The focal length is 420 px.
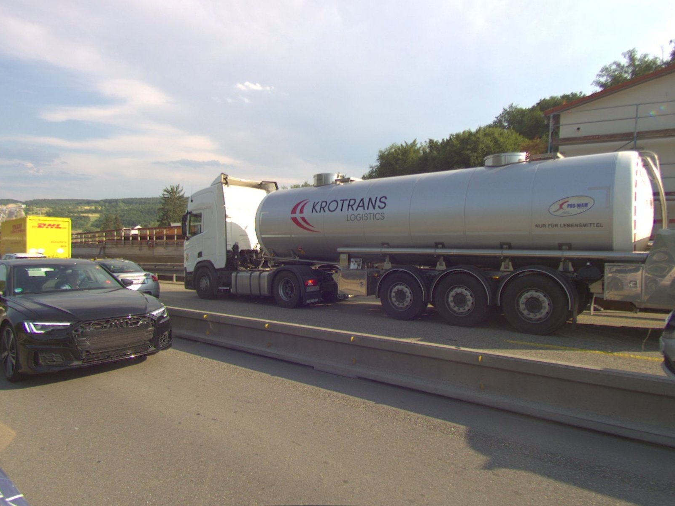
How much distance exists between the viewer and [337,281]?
33.7 feet

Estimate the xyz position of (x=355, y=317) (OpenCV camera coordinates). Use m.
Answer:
(0.40, 1.41, 9.47)

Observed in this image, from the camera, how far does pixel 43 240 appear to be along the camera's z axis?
1046 inches

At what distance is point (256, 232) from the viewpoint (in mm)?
12082

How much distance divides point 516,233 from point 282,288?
19.7 feet

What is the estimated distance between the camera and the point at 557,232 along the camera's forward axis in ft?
24.6

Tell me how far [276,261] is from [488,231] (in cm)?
622

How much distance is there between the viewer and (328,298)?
1252cm

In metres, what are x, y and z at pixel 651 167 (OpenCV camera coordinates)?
(5.41, -1.43, 7.60)

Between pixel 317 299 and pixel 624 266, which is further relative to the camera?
pixel 317 299

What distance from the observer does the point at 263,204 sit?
14.6 meters

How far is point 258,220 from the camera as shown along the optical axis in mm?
12050

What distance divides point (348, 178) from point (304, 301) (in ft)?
10.9

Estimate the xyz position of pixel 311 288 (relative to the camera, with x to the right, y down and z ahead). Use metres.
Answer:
(-0.68, 0.89, 10.92)

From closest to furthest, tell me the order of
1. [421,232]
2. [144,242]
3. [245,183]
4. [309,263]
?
[421,232], [309,263], [245,183], [144,242]

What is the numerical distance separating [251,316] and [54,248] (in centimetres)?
2418

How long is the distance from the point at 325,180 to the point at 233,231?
3.82 meters

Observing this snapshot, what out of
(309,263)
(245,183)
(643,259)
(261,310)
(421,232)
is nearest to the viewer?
(643,259)

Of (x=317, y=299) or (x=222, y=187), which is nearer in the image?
(x=317, y=299)

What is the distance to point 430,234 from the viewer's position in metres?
8.89

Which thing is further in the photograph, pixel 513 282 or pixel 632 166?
pixel 513 282

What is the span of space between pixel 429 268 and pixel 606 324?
151 inches

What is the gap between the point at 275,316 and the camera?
979 centimetres
